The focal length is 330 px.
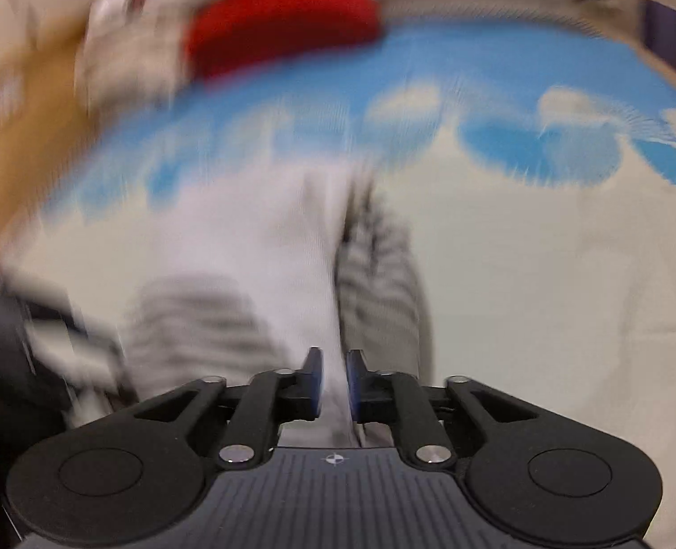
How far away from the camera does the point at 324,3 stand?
63.8 cm

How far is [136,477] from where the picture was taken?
43mm

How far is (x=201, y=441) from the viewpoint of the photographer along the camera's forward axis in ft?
0.212

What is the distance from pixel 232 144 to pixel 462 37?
2.239 ft

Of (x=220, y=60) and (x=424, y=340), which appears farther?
(x=220, y=60)

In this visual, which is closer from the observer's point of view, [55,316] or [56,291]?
[55,316]

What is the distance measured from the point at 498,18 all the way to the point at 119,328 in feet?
4.410

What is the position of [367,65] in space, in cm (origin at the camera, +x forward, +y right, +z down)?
(66.9, 6.9, -48.9)

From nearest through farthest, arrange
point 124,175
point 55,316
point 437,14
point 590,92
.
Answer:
1. point 55,316
2. point 590,92
3. point 124,175
4. point 437,14

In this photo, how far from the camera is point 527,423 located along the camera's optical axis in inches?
2.38

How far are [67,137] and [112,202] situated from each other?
30.83 inches

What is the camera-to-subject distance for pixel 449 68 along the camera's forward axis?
571 millimetres

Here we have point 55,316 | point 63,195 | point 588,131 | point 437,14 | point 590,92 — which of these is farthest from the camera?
point 437,14

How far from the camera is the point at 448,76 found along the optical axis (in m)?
0.543

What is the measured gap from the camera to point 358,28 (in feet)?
2.279

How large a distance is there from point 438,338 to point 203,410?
212 millimetres

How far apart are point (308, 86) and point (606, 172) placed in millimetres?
613

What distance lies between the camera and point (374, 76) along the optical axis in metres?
0.613

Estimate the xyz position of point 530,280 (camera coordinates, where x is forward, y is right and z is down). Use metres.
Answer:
(0.259, 0.170, 0.005)

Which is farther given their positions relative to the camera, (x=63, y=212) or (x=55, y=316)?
(x=63, y=212)

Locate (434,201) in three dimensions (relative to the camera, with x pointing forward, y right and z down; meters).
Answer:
(0.347, 0.105, -0.079)

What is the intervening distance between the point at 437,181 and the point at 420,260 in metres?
0.120

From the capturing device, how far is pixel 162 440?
0.181ft
